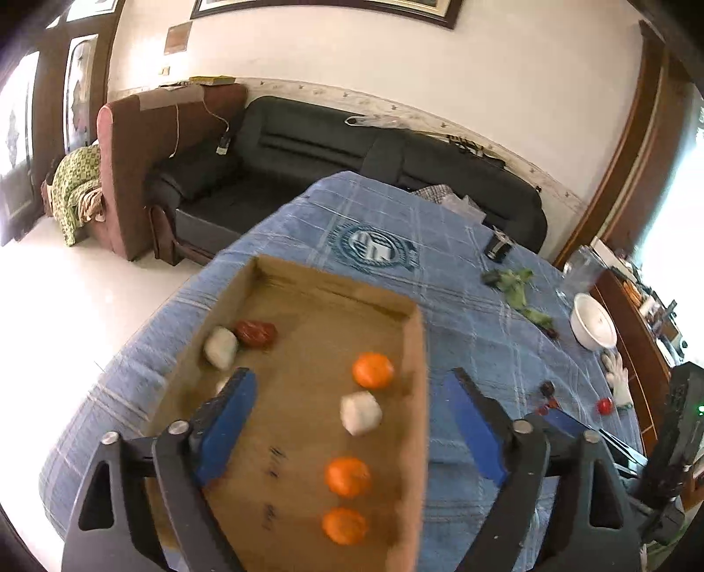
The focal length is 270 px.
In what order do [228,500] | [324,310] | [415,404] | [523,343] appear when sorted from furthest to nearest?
[523,343] → [324,310] → [415,404] → [228,500]

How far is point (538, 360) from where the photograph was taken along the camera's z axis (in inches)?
13.55

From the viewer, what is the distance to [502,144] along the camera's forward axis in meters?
1.176

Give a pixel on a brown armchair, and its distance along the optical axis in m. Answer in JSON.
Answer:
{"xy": [145, 145], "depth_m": 0.846}

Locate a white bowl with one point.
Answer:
(593, 327)

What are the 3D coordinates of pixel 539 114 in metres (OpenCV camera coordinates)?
(1.065, -1.028, 0.982)

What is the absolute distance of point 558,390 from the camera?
0.309 m

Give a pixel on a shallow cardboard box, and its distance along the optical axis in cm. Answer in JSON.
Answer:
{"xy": [308, 282], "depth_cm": 31.0}

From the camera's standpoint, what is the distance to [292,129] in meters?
1.219

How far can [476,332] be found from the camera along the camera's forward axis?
1.146 ft

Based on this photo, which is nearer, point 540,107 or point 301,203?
point 301,203

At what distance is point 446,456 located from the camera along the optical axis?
21.8cm

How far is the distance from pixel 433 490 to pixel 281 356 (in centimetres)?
19.3

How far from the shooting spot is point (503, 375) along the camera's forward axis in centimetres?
31.0

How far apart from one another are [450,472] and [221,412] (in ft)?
0.746

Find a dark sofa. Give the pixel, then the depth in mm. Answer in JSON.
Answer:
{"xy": [352, 145], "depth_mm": 1203}

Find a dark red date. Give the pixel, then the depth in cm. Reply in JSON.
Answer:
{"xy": [256, 333], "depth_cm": 23.9}

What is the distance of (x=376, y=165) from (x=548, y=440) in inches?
53.07

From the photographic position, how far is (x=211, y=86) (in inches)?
39.67

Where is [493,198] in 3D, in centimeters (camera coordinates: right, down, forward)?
(72.8, -49.8, 117.8)

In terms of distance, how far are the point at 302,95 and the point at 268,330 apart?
5.376 ft

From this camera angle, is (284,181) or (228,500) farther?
(284,181)
